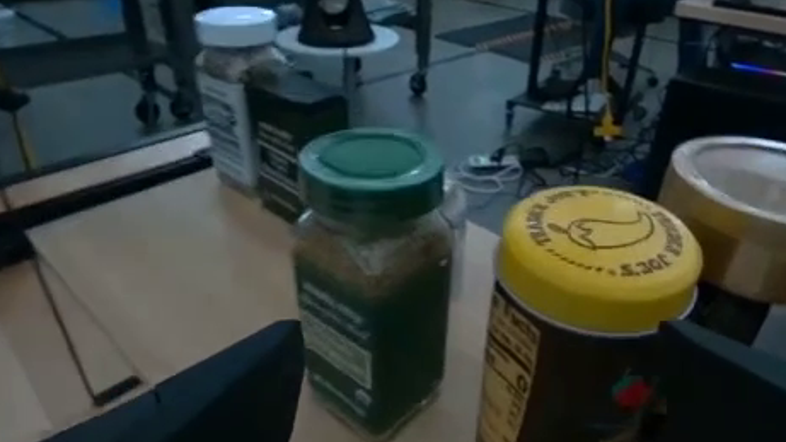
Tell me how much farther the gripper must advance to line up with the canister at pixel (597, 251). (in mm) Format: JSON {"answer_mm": 25}
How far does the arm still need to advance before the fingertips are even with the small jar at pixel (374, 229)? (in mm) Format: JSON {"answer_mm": 62}
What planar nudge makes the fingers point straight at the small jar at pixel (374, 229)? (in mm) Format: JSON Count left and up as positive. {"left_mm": 26, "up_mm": 3}
